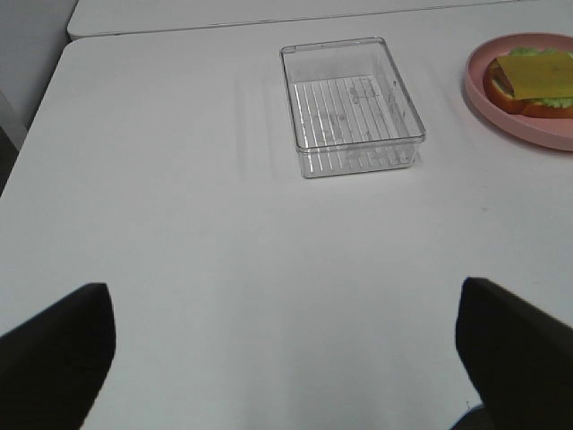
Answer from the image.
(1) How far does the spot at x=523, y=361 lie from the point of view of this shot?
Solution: roughly 3.6 in
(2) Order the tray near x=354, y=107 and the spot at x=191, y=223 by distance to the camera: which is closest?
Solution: the spot at x=191, y=223
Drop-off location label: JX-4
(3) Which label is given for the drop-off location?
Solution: The drop-off location label is JX-4.
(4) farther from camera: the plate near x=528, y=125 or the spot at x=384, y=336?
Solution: the plate near x=528, y=125
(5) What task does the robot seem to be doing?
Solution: Possibly moving food between containers
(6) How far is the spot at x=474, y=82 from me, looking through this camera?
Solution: roughly 22.0 in
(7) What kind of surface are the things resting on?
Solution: A plain white tabletop
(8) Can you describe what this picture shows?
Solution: A wire basket sits empty on a white surface, with a sandwich on a pink plate to its right and dark gripper fingers at the bottom.
